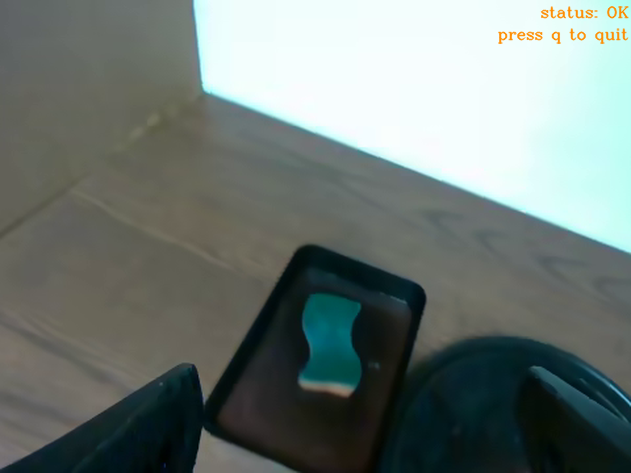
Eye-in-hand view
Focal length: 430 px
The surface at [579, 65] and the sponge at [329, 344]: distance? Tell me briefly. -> 49.6 cm or so.
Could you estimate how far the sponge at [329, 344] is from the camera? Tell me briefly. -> Close to 50.5 cm.
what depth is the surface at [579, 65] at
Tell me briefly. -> 54.0 cm from the camera.
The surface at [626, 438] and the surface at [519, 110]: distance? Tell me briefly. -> Roughly 65.3 cm in a straight line.
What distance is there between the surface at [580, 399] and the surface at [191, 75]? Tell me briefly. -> Estimated: 87.0 cm.
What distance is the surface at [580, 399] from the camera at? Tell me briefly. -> Roughly 7.1 cm from the viewpoint.
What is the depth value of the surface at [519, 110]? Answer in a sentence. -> Its depth is about 61.4 cm.
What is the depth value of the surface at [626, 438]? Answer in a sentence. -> Its depth is about 5.9 cm.
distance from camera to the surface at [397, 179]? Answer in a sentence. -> That's 75.1 cm.
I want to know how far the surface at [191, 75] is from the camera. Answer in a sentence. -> I'd say 82.6 cm.
